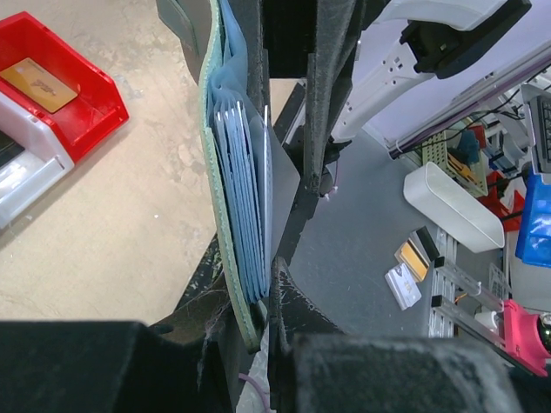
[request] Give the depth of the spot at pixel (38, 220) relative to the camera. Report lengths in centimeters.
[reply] 45.1 cm
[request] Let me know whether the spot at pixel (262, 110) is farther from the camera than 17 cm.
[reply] no
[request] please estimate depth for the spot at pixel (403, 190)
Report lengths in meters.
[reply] 0.918 m
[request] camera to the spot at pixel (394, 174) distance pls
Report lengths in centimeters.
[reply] 93.0 cm
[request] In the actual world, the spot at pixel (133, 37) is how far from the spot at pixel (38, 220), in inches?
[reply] 15.4 in
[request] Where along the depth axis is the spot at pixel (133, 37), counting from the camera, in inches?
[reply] 25.2 in
